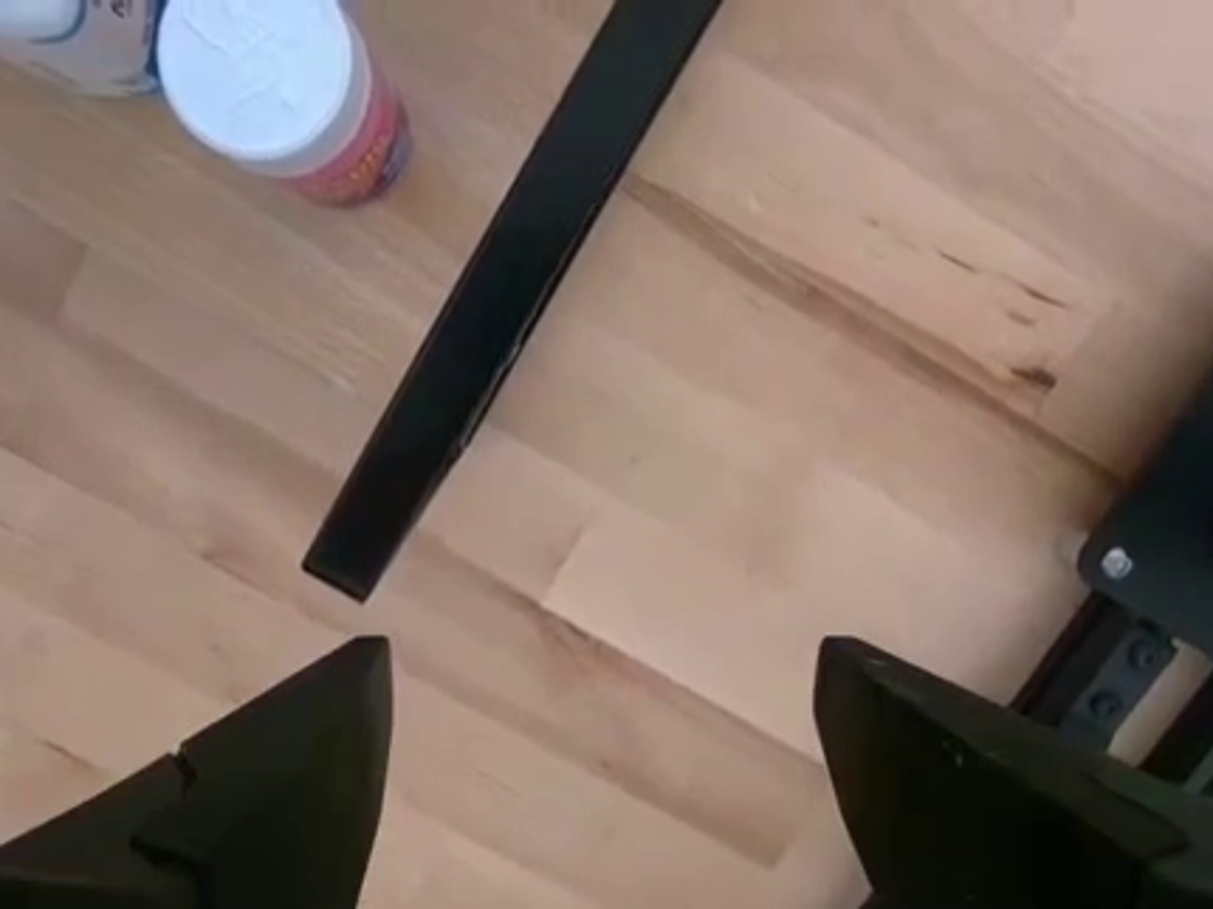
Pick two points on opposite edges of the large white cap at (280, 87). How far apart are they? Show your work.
Physical size ≈ 3.9 cm
Opposite edges: (165, 87), (368, 87)
Size in pixels = 368 - 165 = 203 px
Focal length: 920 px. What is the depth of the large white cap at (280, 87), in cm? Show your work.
Distance from the camera = focal length * physical size / size in pixels = 920 * 3.9 / 203 = 17.7 cm
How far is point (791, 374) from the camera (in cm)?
30.7
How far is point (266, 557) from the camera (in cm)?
32.4
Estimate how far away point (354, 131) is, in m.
0.20
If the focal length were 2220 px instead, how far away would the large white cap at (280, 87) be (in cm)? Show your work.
Distance from the camera = focal length * physical size / size in pixels = 2220 * 3.9 / 203 = 42.7 cm
